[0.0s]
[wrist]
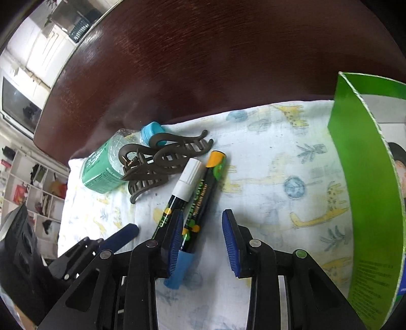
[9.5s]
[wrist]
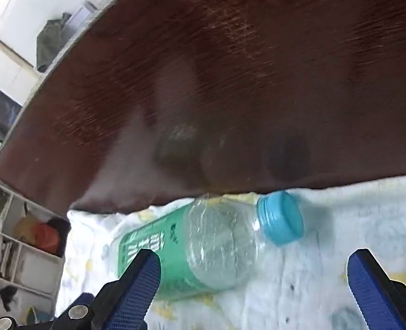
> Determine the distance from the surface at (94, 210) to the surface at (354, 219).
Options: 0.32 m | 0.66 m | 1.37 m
0.32 m
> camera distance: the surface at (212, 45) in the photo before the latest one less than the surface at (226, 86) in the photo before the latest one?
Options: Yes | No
Yes
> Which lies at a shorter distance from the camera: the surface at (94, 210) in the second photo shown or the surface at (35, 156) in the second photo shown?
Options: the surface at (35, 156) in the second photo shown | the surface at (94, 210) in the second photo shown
the surface at (35, 156) in the second photo shown
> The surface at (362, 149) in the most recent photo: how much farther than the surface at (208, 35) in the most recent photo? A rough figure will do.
0.03 m
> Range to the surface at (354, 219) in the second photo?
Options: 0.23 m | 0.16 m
0.16 m
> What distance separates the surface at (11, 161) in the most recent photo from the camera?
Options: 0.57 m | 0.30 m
0.30 m
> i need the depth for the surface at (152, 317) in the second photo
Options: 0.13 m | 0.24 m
0.24 m
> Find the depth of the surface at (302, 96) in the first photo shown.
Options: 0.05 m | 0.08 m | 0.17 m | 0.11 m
0.11 m
